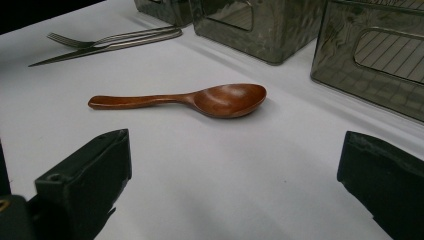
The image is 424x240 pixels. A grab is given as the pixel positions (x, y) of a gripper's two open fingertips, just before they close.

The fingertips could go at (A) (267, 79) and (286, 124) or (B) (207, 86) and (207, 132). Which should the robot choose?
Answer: B

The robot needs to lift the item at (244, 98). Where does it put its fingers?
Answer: [[180, 123], [192, 88]]

